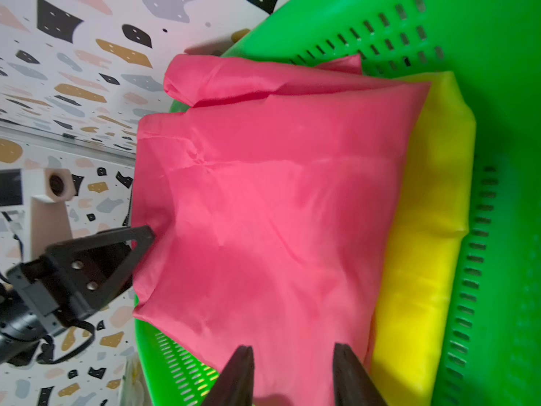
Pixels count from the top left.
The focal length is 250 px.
The gripper-frame move from the fingertips to the yellow cloth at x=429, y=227 is 7.1 centimeters to the right, 2.5 centimeters up and 5.3 centimeters forward.
